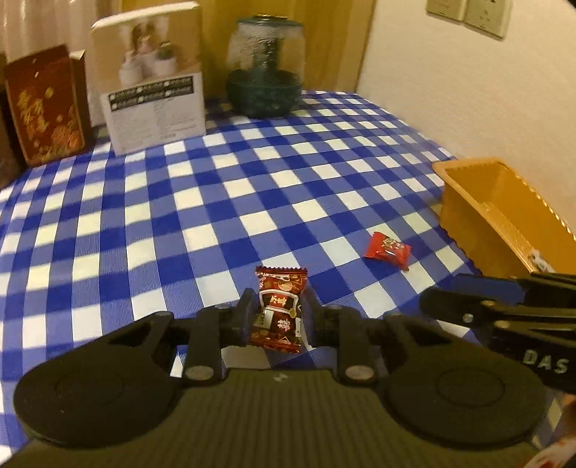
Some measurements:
Query: quick q: the spot at pixel <261, 305> under 10 cm from the cam? Write 1 for yes and 0 for no.
Result: 0
Query: Hey, which is nearer the camera, the spot at pixel <193, 119> or the spot at pixel <338, 41>? Reply in plain English.
Result: The spot at pixel <193, 119>, it seems.
Query: please estimate depth for the spot at pixel <142, 243>
No need to be exact. Reply in plain English.
Result: 21 cm.
